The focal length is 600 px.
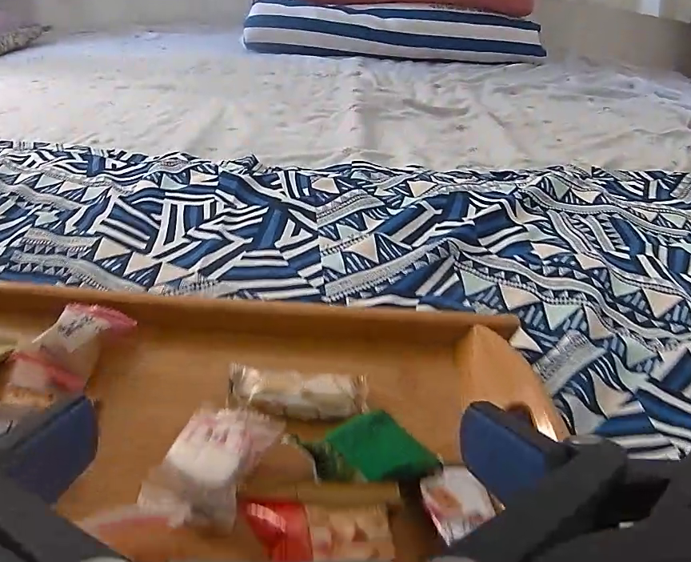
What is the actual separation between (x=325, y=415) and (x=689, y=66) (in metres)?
1.709

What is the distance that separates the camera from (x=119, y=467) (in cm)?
25.3

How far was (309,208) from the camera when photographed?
0.515 meters

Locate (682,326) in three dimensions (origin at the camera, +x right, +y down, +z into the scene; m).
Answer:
(0.247, 0.035, 0.385)

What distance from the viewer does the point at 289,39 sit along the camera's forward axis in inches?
45.35

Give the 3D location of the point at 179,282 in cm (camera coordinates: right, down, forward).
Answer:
(-11.6, 0.1, 40.6)

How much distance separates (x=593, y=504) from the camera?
73mm

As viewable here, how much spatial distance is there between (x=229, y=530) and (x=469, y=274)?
28.0 centimetres

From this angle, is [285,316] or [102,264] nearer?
[285,316]

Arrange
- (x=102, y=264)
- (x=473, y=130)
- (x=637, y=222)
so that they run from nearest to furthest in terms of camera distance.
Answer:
(x=102, y=264) < (x=637, y=222) < (x=473, y=130)

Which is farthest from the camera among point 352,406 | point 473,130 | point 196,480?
point 473,130

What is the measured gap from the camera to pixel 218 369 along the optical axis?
319 millimetres

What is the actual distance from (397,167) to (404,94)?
336 mm

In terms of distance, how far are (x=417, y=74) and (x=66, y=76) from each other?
0.653 meters

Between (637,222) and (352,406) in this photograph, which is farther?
(637,222)

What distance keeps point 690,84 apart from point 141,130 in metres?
1.275

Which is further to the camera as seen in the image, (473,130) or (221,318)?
(473,130)

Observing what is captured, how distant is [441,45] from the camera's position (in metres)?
1.141

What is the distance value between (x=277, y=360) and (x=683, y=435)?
23.9 centimetres

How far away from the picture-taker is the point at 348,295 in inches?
16.10

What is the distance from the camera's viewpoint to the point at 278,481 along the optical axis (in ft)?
0.789

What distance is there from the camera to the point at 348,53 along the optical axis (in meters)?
1.155

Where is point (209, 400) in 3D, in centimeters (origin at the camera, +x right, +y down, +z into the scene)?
(-6.9, 6.2, 29.8)
